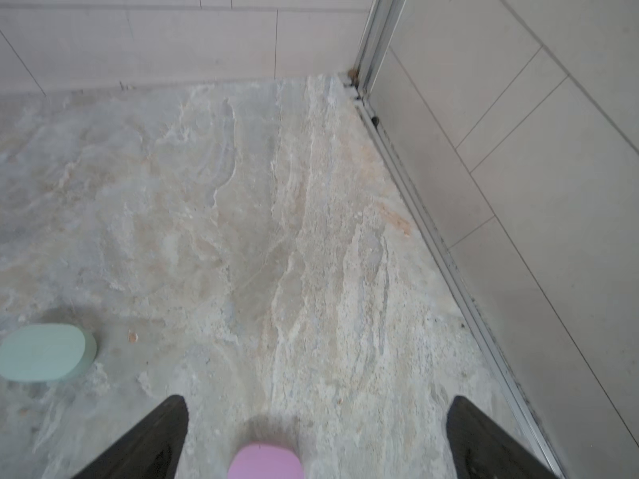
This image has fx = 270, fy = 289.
**Camera-to-lilac case at [266, 462] range? Answer in millimetres.**
222

**Camera-to-spot at [103, 155] range? Answer in millimetres.**
317

**Camera-to-spot at [197, 432] range? Answer in millimetres.**
220

**Camera-to-spot at [509, 277] range? Answer in millimetres.**
299

**Camera-to-spot at [197, 430] range? Answer in millimetres.**
220

**Camera-to-spot at [142, 150] range? Answer in millimetres.**
331

